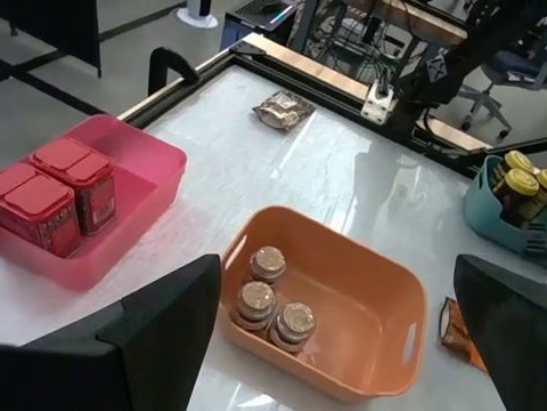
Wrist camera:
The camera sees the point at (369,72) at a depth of 2548 millimetres.
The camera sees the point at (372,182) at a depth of 610 millimetres.
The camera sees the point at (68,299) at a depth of 369 millimetres.
